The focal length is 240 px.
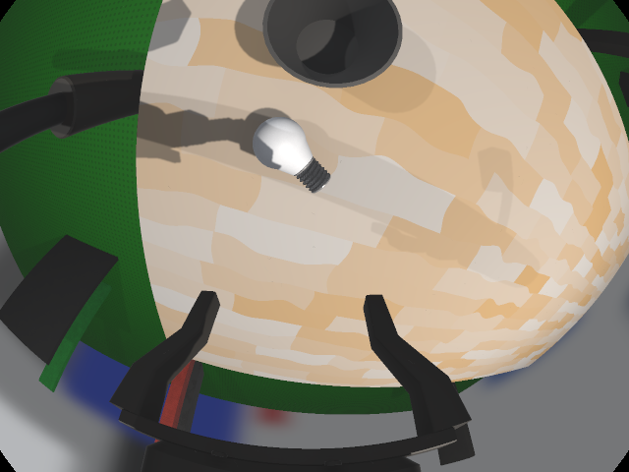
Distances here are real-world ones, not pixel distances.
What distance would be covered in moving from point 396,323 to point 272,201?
30.5cm

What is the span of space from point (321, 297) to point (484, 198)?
270mm

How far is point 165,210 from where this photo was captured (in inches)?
10.28

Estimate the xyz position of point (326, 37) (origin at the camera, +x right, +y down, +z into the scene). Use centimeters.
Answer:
(1.1, -17.8, 16.0)

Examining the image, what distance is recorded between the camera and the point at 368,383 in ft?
1.824

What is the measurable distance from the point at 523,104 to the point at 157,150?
0.443m

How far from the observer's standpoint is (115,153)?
102.0cm

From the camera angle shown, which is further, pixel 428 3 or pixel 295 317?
pixel 295 317

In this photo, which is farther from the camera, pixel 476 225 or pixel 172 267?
pixel 172 267

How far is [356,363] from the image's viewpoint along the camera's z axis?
477mm

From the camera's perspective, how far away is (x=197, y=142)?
0.711 ft

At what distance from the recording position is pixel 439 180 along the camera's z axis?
9.54 inches

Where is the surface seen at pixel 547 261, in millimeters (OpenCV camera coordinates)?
(490, 53, 323)

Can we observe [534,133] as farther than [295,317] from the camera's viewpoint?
No

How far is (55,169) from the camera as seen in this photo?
998 millimetres

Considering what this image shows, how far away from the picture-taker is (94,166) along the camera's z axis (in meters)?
1.044

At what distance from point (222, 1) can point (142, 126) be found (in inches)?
6.34

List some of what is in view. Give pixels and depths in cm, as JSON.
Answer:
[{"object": "bulb", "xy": [289, 151], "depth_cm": 18.4}, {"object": "cup", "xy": [333, 39], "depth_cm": 16.1}]
